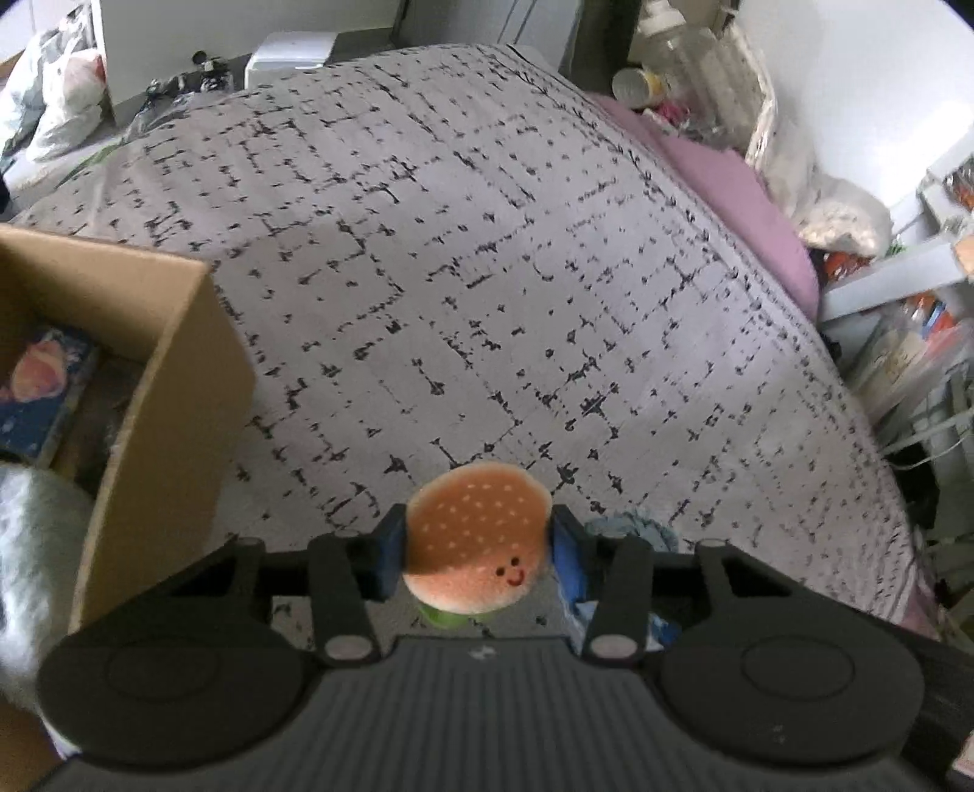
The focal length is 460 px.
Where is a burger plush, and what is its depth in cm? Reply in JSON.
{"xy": [478, 521], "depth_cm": 12.9}
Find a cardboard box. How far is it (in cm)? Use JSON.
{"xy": [150, 306], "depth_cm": 13.7}
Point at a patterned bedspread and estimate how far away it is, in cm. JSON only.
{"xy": [455, 268], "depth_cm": 26.6}
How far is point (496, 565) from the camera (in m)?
0.125
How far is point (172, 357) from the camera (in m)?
0.113
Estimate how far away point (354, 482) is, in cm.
20.2
